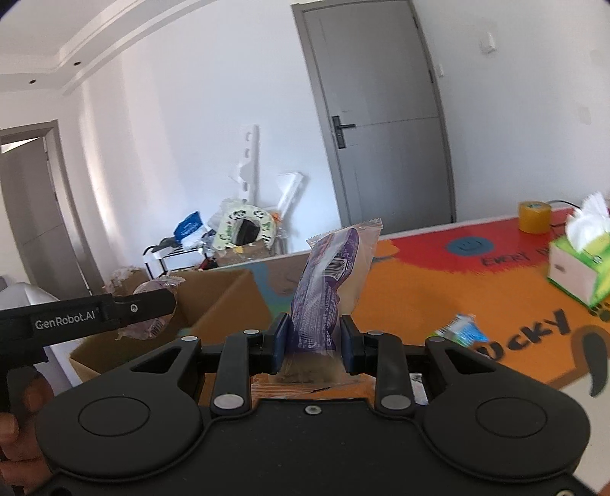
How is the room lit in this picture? It is fairly bright, with soft light falling on the white walls while the black gripper in front looks darker.
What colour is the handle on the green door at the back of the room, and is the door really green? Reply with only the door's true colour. Grey
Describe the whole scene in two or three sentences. A black gripper holds a clear and purple plastic packet upright above a colourful painted table. A cardboard box and another gripper arm, held by a hand, are on the left, and a tissue box and a yellow roll of tape are on the right. Behind the table are white walls, grey doors and a pile of assorted items.
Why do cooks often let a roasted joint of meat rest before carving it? Resting helps the meat hold on to its juices when it is cut.
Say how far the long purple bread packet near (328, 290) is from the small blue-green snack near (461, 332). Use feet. About 0.6 feet apart.
